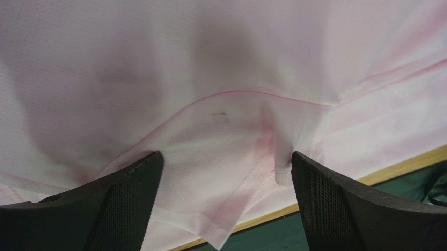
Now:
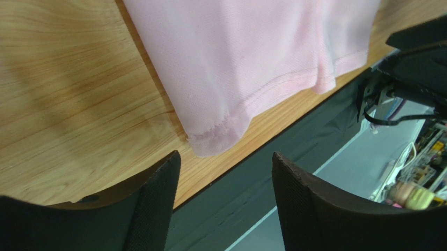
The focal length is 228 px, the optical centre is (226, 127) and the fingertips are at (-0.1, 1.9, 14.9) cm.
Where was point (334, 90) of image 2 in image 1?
[408, 170]
